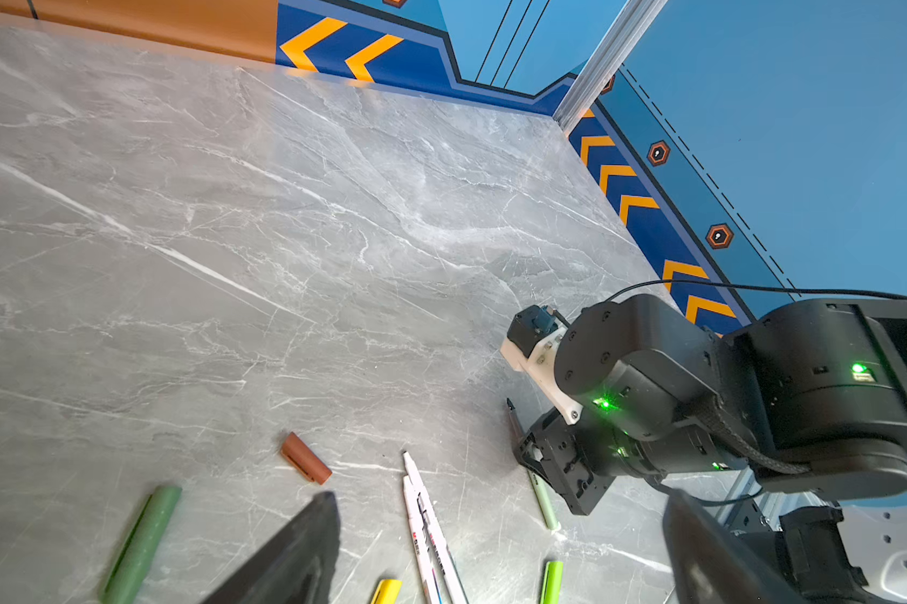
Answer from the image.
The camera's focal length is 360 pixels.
Question: Would it be a mistake to describe the pale green pen near (547, 507) as being to the left of the brown cap near (295, 451) in this photo?
Answer: yes

Question: If the brown cap near (295, 451) should be pushed toward the pale green pen near (547, 507), do the fingers go on its left or right side in the camera image?
Answer: left

